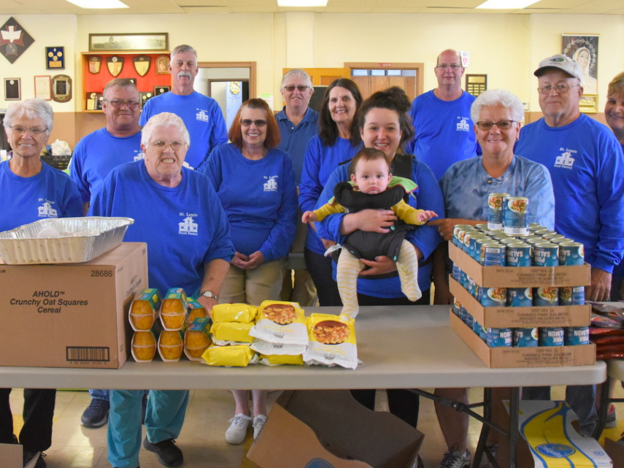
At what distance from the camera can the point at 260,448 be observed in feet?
6.10

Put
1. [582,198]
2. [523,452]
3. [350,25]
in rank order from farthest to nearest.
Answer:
[350,25], [582,198], [523,452]

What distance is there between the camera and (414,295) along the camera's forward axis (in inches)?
84.9

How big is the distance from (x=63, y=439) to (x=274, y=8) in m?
8.08

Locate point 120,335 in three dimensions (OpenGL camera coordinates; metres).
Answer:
(-0.55, -0.29, -1.64)

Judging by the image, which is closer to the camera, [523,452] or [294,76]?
[523,452]

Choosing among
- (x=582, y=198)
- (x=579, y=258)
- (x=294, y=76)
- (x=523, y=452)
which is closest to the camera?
(x=579, y=258)

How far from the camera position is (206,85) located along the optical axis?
9938 mm

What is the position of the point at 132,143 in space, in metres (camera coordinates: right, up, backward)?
(-0.99, 0.50, -3.15)

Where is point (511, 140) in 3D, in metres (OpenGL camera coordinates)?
(0.75, 0.35, -2.20)

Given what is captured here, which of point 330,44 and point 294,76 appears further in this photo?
point 330,44

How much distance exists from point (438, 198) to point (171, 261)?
1094 mm

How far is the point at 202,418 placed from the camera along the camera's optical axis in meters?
3.04

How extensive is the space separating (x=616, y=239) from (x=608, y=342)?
0.83m

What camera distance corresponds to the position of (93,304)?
5.24 feet

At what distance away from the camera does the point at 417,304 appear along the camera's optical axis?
2433 millimetres

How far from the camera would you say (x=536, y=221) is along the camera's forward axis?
2.14 m

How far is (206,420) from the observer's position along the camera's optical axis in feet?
9.89

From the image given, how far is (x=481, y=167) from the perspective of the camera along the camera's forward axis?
7.52ft

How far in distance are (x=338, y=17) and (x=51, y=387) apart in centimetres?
921

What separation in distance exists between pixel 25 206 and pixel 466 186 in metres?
1.80

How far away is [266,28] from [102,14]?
9.15ft

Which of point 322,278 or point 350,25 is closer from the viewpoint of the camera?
point 322,278
